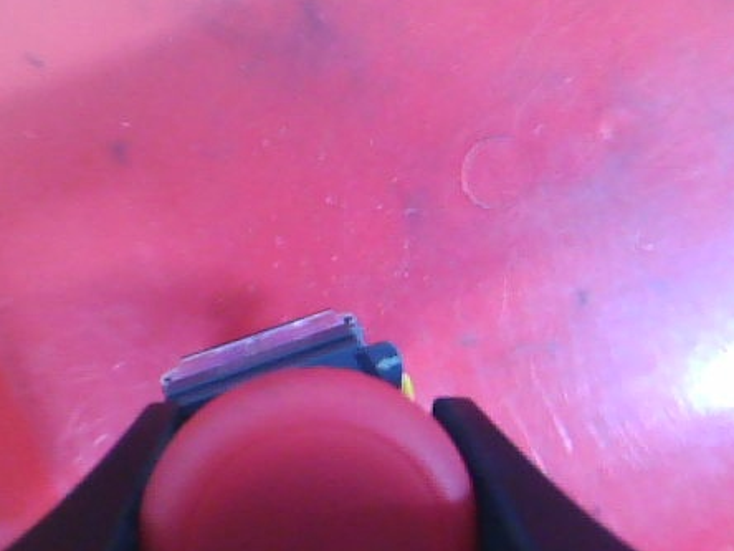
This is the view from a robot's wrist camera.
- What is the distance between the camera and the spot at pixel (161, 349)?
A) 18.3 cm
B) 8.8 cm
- A
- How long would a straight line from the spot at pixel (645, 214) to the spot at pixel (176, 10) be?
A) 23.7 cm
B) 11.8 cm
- B
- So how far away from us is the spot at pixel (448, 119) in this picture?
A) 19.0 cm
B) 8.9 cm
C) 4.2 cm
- A
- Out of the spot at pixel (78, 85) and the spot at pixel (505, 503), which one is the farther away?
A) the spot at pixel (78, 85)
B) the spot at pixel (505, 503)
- A
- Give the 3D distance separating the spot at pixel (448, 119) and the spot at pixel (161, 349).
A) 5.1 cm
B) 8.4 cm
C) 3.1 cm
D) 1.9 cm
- B
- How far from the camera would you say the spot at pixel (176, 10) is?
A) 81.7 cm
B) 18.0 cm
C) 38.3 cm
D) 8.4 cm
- B
